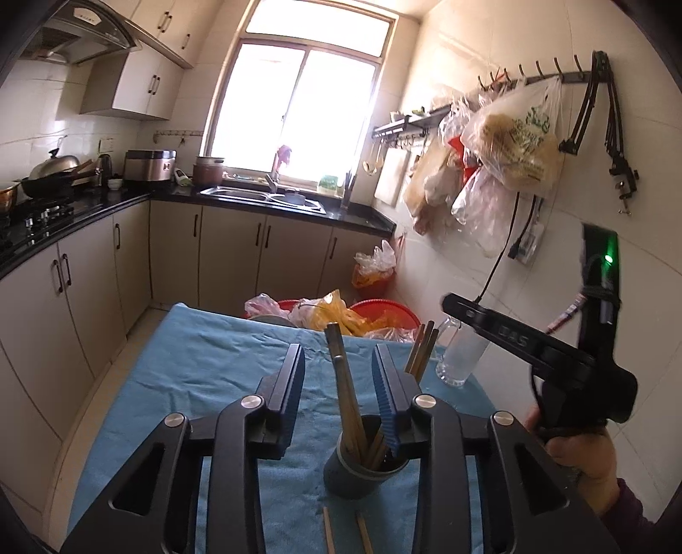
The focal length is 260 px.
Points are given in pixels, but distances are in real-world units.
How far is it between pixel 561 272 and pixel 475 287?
32.6 cm

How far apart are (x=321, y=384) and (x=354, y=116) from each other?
1.92m

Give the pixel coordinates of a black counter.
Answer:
[68, 213]

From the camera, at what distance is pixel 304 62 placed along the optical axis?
56.02 inches

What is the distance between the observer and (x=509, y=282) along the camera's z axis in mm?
619

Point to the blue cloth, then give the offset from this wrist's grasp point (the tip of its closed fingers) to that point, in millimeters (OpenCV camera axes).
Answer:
(205, 362), offset (-229, 100, 263)

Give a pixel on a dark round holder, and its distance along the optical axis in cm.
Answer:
[362, 471], 21.4 cm

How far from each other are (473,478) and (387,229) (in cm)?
133.7

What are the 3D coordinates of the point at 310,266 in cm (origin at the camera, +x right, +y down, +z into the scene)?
(-16.2, -10.0, 148.9)

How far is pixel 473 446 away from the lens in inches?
2.60

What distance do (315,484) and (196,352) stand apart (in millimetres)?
300

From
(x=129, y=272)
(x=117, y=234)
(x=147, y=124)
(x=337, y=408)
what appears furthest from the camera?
(x=147, y=124)

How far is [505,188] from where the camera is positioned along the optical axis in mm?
598

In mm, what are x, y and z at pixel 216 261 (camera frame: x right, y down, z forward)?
(-704, -133, 1390)

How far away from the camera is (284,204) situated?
142.1 cm

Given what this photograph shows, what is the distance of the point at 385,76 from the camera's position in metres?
1.48

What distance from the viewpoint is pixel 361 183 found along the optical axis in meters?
1.76

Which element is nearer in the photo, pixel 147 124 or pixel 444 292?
pixel 444 292

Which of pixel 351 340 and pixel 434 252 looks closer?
pixel 351 340

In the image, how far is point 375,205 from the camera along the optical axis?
5.966 feet
